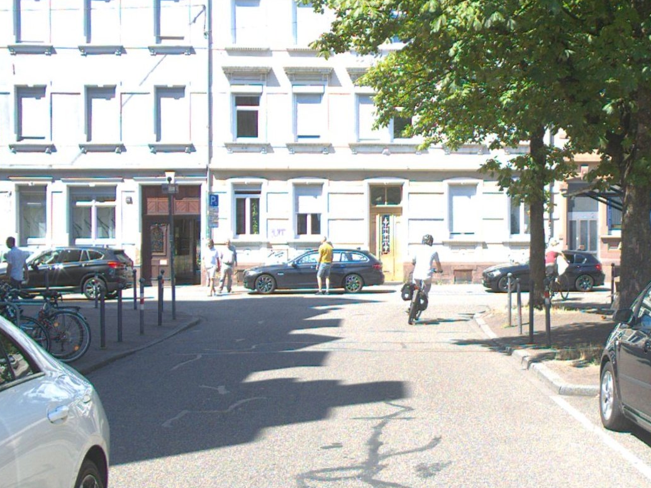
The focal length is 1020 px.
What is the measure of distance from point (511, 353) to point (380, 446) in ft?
25.9

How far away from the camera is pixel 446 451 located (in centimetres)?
802

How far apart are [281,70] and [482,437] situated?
32186mm

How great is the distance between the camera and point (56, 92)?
132 ft

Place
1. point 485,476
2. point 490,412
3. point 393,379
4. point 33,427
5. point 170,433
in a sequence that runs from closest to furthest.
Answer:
1. point 33,427
2. point 485,476
3. point 170,433
4. point 490,412
5. point 393,379

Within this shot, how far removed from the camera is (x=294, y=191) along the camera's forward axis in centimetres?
3976

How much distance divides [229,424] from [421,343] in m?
8.12

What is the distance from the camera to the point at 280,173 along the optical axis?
39734 mm

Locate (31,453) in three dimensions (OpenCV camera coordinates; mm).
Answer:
(-1053, 720, 3778)

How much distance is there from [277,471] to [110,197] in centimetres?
3414

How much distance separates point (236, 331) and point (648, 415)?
41.3 feet

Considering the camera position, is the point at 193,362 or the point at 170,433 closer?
the point at 170,433

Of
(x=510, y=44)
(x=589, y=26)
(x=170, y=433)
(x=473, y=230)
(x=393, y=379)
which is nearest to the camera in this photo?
(x=170, y=433)

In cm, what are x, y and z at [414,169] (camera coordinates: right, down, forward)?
(348, -275, 3936)

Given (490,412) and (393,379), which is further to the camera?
(393,379)

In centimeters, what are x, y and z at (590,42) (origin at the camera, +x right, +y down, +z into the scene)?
(373, -271, 1406)

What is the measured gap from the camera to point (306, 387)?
12.0m

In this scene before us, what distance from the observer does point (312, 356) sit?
49.9 feet

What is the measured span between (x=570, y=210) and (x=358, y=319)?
19393 mm

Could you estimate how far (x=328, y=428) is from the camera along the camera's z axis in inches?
361

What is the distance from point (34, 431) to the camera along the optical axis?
3.88 meters

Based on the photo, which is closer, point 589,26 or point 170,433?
point 170,433

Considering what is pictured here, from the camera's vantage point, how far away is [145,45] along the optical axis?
1574 inches
